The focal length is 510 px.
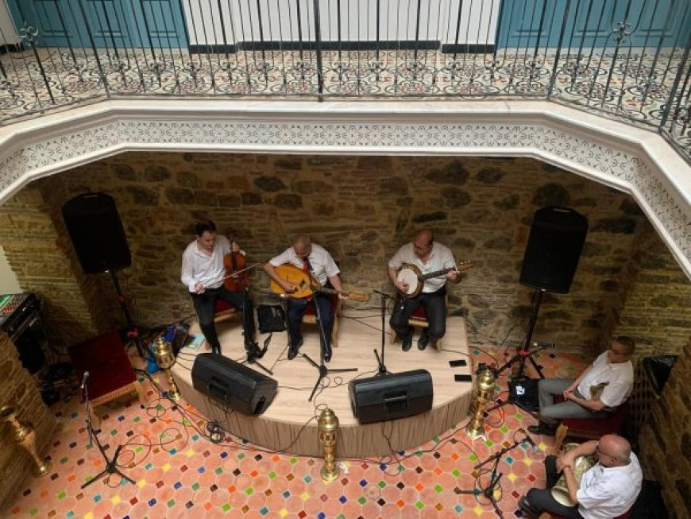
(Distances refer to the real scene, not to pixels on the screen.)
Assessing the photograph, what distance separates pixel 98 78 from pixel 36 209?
160 centimetres

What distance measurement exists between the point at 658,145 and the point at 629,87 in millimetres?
871

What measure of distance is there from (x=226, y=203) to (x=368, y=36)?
218 cm

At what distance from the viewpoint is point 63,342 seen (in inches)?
235

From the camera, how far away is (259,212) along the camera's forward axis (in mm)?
5398

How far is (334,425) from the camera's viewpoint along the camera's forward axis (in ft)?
14.2

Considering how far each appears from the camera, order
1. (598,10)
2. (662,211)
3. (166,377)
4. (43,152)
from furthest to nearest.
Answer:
(166,377)
(598,10)
(43,152)
(662,211)

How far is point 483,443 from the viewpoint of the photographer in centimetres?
492

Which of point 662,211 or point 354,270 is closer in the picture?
point 662,211

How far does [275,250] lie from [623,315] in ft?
12.1

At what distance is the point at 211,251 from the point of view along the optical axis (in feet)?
16.9

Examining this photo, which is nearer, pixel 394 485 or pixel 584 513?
pixel 584 513

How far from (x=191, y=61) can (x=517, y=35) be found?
9.28ft

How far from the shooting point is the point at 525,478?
4.60m

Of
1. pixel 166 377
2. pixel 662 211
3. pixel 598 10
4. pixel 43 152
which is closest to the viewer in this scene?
pixel 662 211

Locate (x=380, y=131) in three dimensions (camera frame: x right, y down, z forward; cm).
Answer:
(25, -93, 370)

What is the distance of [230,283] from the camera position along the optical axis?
5371mm

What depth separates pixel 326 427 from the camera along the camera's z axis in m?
4.30

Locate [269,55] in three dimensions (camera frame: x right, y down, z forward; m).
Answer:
(-0.69, -1.87, 4.64)

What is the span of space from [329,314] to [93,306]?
278 cm

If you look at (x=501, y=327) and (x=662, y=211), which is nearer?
(x=662, y=211)

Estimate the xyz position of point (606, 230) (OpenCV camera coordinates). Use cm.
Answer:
(254, -28, 494)

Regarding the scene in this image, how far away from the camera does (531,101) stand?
3609 millimetres
